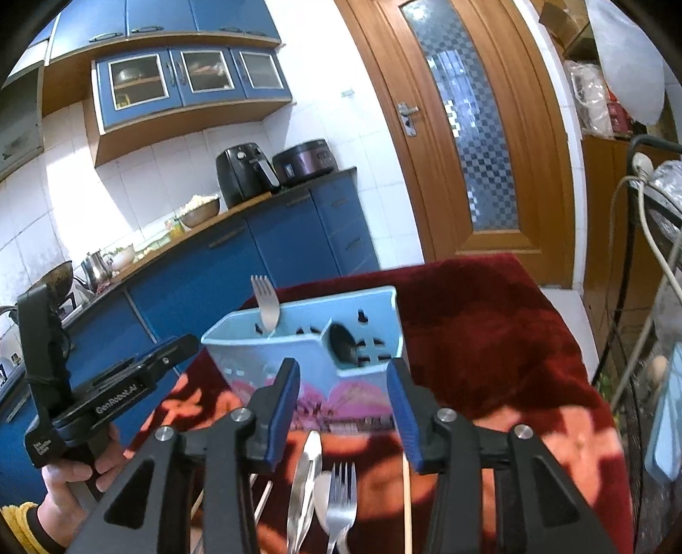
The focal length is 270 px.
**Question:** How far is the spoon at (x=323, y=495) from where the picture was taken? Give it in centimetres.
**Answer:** It's about 15.2 cm away.

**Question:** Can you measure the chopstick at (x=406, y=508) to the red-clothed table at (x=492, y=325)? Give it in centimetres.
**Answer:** I'd say 21.5 cm.

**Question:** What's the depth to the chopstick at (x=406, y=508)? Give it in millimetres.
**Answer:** It's about 130 mm away.

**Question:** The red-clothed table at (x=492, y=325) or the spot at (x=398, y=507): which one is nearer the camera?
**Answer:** I'd say the spot at (x=398, y=507).

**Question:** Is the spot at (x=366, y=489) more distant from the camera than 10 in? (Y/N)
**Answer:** N

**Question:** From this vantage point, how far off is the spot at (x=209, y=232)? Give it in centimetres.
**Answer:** 74.5 cm, roughly.

